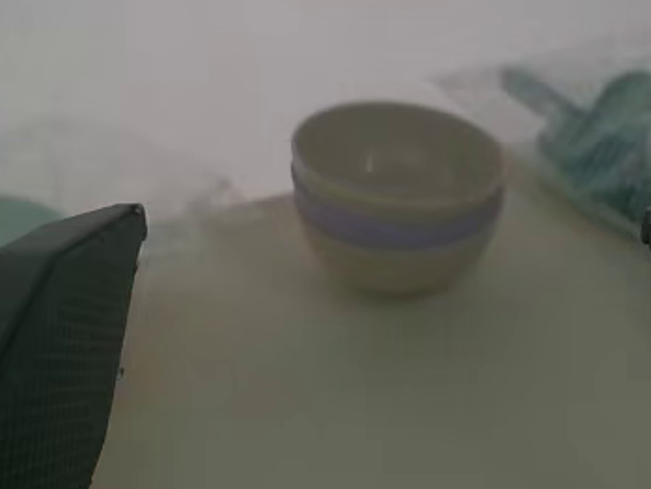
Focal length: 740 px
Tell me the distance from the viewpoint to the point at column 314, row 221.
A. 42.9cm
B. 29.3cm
A.

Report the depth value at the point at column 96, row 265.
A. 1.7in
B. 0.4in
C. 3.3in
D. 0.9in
C.

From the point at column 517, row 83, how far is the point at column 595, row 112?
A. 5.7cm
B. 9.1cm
B.

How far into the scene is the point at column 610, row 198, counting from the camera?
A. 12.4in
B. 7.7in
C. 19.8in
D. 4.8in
C.

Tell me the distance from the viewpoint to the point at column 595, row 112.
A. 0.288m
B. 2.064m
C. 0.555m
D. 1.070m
C.

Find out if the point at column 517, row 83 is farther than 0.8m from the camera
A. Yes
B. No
B.

